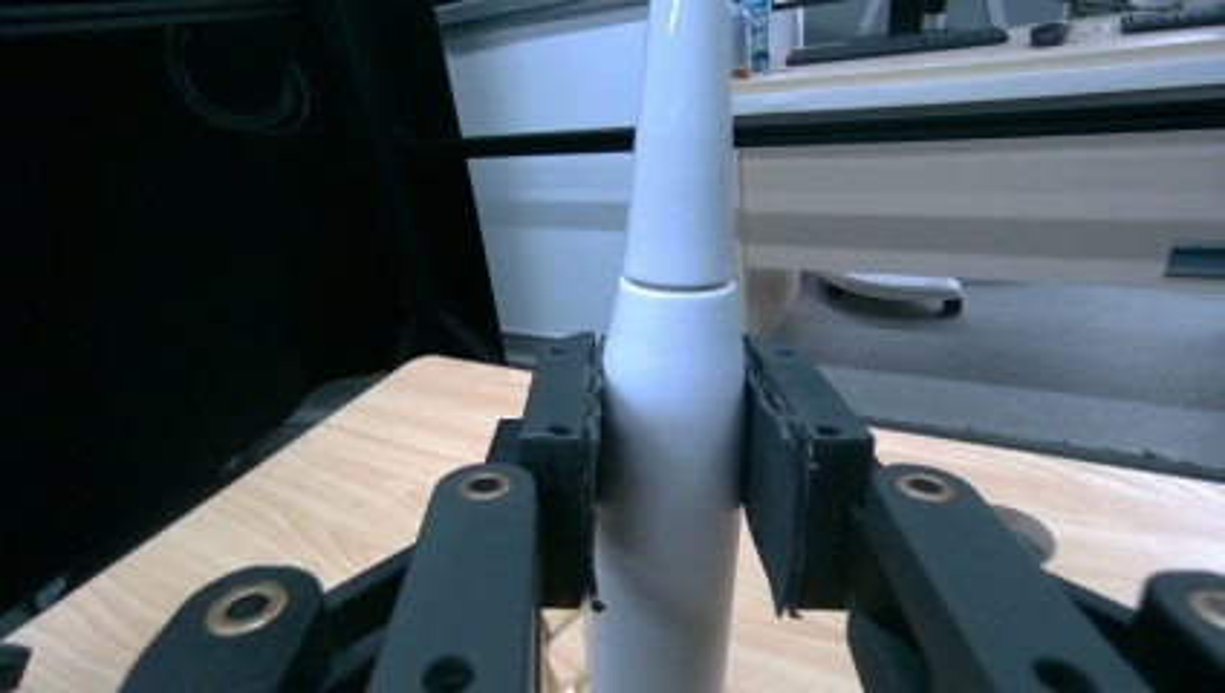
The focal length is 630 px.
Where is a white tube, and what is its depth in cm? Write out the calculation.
Pixel: (674, 353)
Edge pixels: (605, 343), (740, 350)
Apparent size = √((740 − 605)² + (350 − 343)²) = 135 px
Physical size ≈ 2.0 cm
Depth = focal length × physical size / apparent size = 630 × 2.0 / 135 = 9.3 cm
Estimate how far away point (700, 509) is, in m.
0.09
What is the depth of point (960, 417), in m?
1.34
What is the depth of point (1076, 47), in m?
1.07
